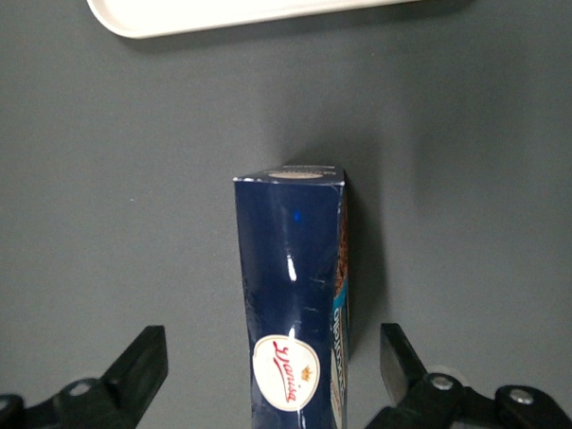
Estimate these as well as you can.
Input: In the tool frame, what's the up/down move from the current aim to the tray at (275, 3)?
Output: up 6.5 inches
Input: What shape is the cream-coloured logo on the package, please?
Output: Round.
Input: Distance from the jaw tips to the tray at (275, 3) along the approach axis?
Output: 3.6 inches
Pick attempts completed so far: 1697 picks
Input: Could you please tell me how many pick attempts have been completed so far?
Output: 1697 picks.
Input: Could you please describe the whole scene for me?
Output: A dark blue box with a round cream logo sits on a plain grey surface, between two black gripper fingers reaching in from the bottom corners. Part of a pale, round-cornered object is visible along the top edge. Soft shadows fall across the surface.
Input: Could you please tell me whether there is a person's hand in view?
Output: No, there isn't.
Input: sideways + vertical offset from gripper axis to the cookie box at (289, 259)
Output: right 0.4 inches, then up 1.4 inches
